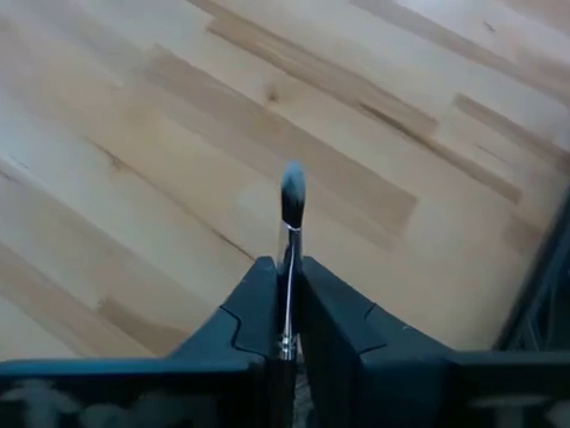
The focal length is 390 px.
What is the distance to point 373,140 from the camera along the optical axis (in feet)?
0.903

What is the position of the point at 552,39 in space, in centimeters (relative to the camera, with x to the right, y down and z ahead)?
(20.0, -13.0, 30.2)

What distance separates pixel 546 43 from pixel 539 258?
16.4 centimetres

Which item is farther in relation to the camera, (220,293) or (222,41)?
(222,41)

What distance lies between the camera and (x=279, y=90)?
0.919 ft

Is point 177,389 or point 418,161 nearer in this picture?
point 177,389

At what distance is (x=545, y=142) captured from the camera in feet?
0.927

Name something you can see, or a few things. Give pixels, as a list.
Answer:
- makeup brush [289,226]

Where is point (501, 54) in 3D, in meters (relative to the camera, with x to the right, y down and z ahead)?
(0.160, -0.119, 0.297)

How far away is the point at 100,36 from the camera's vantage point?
0.282 meters

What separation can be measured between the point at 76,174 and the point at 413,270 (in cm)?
23.5

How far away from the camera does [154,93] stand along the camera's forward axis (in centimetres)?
27.4

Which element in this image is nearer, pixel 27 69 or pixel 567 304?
pixel 567 304

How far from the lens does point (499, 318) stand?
25.2cm

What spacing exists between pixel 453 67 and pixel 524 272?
0.500ft

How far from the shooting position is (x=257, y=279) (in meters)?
0.089

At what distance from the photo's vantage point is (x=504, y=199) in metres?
0.271

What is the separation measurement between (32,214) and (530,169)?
1.119 ft
